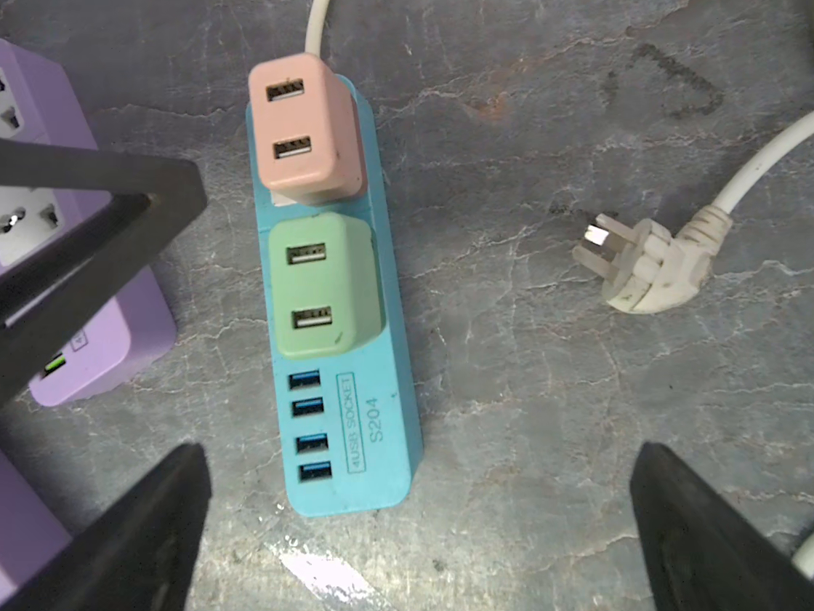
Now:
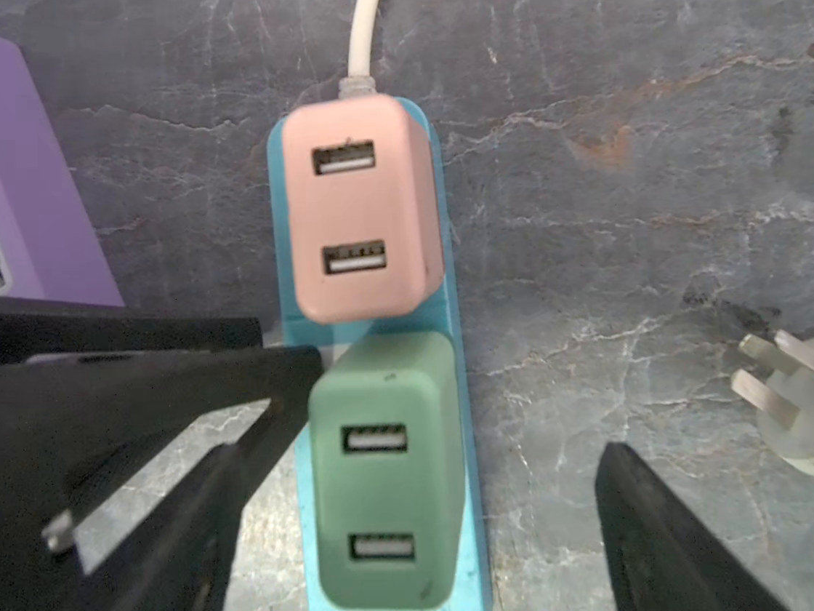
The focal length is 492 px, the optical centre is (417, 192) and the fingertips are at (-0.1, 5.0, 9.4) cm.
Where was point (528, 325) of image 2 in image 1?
[441, 239]
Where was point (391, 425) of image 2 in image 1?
[316, 245]
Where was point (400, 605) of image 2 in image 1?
[324, 348]
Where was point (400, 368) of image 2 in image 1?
[322, 212]
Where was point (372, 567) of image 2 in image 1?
[306, 330]
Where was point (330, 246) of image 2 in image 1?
[278, 142]
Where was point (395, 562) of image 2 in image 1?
[321, 326]
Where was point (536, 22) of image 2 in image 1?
[437, 25]
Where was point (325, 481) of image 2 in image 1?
[278, 282]
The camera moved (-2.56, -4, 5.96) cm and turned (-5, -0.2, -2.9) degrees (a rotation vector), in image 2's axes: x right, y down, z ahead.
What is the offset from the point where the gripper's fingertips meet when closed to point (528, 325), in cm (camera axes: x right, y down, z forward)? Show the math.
Same point in image 1: (441, 239)
Lens distortion: small
Without the rotation = (441, 239) rotated by (5, 0.2, 2.9) degrees = (441, 197)
Parallax in y = 197 - 325 = -128 px
Pixels from centre = 197 - 192 = 5 px
Depth = (focal length × move down - pixels from centre × move ahead) / parallax = (492 × (-4) - 5 × 5.96) / (-128) = (-1968 - 29.8) / (-128) = -1997.8 / (-128) = 15.6 cm
Right of the camera ≈ 3.5 cm
Down from the camera ≈ 3.9 cm
Offset = (right, down, depth) - fingertips = (3.5, 3.9, 15.6) - (-0.1, 5.0, 9.4) = (3.6, -1.1, 6.2) cm
Between the fingers? no
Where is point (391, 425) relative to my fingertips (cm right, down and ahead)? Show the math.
Same point in image 1: (316, 245)
Lens distortion: small
Without the rotation = (316, 245) rotated by (5, 0.2, 2.9) degrees = (317, 197)
Parallax in y = 197 - 425 = -228 px
Pixels from centre = 197 - 192 = 5 px
Depth = (focal length × move down - pixels from centre × move ahead) / parallax = (492 × (-4) - 5 × 5.96) / (-228) = (-1968 - 29.8) / (-228) = -1997.8 / (-228) = 8.8 cm
Right of the camera ≈ -0.5 cm
Down from the camera ≈ 3.9 cm
Offset = (right, down, depth) - fingertips = (-0.5, 3.9, 8.8) - (-0.1, 5.0, 9.4) = (-0.4, -1.1, -0.6) cm
Between the fingers? maybe
